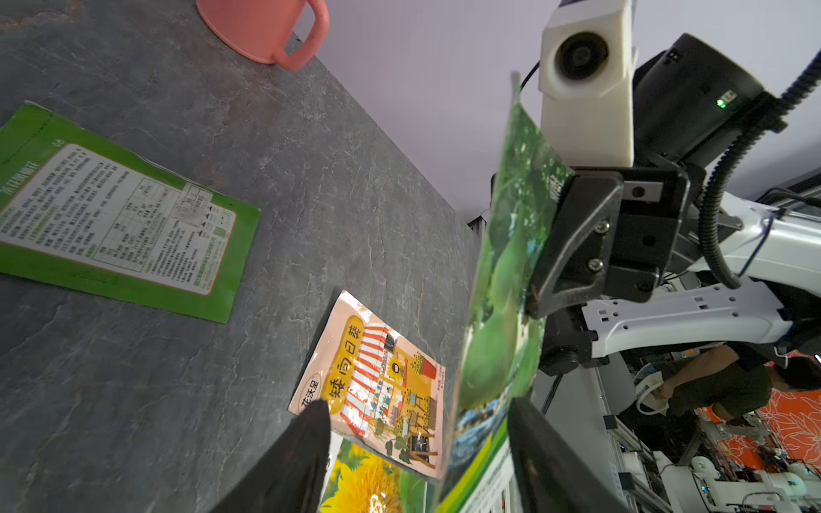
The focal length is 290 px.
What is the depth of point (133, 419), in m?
0.17
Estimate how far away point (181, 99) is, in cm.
26.5
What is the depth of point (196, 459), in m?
0.18
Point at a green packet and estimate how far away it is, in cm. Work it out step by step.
Position in the image: (112, 228)
Edge pixels: (93, 293), (135, 154)
Span in the image = sqrt((135 - 93)^2 + (293 - 154)^2) = 145 px
Physical span ≈ 10.4 cm
Depth = focal length * physical span / span in the image = 290 * 10.4 / 145 = 20.8 cm
